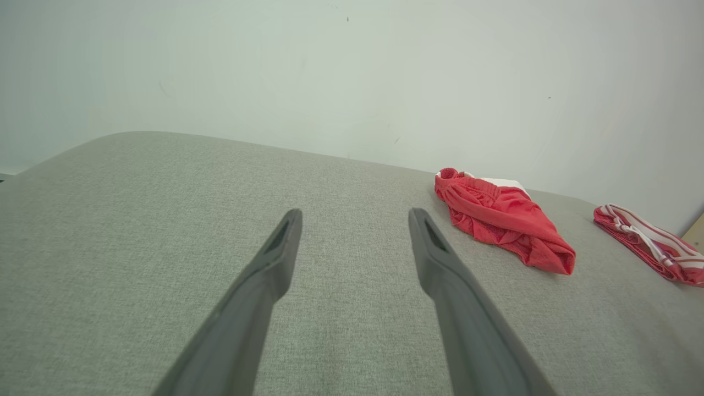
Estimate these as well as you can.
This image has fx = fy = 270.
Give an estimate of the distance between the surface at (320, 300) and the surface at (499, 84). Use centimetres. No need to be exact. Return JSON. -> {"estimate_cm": 71}
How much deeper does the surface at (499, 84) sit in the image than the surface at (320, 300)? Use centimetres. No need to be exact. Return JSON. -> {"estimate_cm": 45}
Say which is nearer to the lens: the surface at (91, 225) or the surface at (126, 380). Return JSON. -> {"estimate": "surface at (126, 380)"}
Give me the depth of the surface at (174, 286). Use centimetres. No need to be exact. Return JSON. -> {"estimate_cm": 19}
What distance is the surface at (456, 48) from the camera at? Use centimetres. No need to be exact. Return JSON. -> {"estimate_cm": 61}
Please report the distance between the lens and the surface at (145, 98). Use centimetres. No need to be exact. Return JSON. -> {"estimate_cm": 60}
